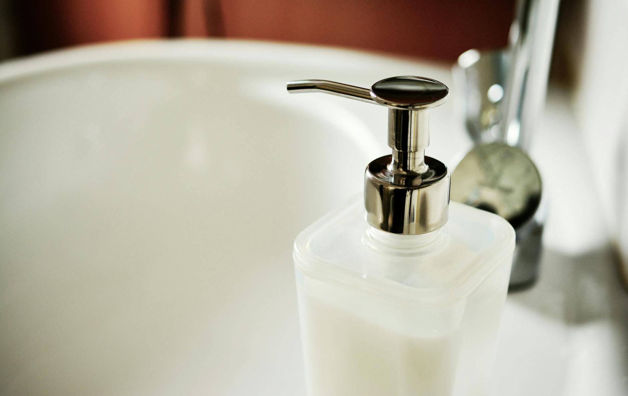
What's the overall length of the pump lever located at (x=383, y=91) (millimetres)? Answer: 60 mm
